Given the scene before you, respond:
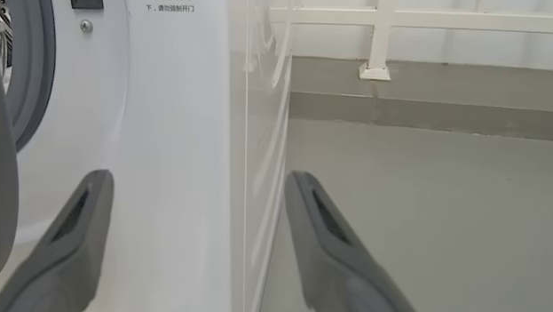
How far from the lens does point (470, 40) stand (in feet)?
3.769

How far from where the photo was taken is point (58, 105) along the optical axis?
302 mm

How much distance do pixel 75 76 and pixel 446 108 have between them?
35.61 inches

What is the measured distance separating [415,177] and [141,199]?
697 mm

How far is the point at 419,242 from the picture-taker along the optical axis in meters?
0.764

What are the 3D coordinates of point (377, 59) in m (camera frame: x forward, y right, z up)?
(1.085, 0.236, 0.233)

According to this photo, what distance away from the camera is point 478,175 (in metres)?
0.922

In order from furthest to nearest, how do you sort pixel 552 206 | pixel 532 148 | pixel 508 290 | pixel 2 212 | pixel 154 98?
pixel 532 148
pixel 552 206
pixel 508 290
pixel 154 98
pixel 2 212

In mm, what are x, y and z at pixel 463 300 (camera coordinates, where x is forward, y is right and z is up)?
(674, 250, -194)

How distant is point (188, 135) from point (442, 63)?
3.472ft

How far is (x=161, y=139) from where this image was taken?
28.2 cm

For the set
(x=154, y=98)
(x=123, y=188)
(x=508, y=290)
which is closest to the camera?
(x=154, y=98)

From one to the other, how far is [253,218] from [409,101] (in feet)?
2.389

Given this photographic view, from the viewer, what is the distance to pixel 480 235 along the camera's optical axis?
2.581 ft

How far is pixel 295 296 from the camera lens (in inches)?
25.17

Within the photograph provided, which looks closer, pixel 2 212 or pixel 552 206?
pixel 2 212

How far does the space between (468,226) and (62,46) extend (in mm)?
722

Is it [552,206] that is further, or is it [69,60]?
[552,206]

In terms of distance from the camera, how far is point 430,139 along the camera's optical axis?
1021 mm

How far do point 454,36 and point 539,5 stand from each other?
177 millimetres

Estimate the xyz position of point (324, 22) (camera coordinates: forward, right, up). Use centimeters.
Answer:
(104.2, 11.1, 31.6)

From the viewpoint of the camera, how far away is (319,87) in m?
1.061
